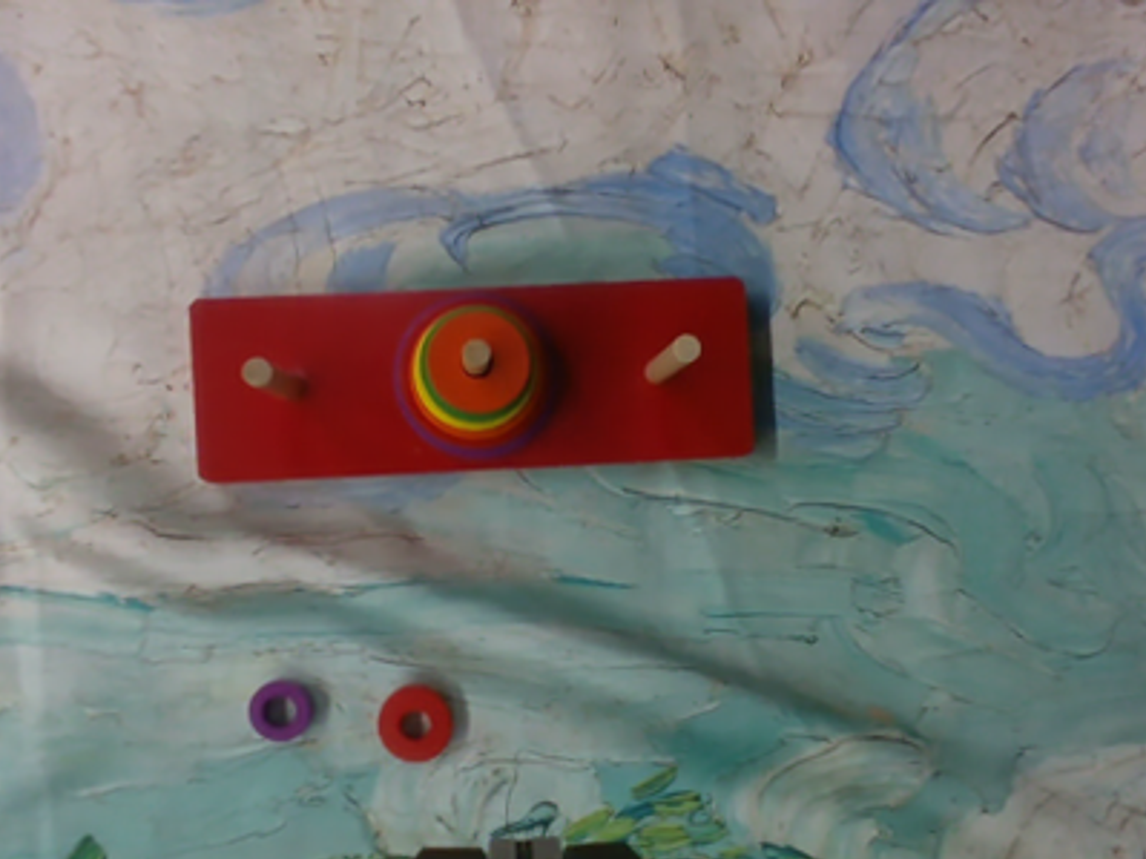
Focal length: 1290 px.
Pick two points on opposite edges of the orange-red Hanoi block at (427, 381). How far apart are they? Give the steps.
True span ≈ 17.7 cm
Edges: (197, 392), (748, 366)
Span in the image = √((748 - 197)² + (392 - 366)²) = 552 px
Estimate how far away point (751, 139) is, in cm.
43.5
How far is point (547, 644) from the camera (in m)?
0.43
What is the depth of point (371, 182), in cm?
42.8
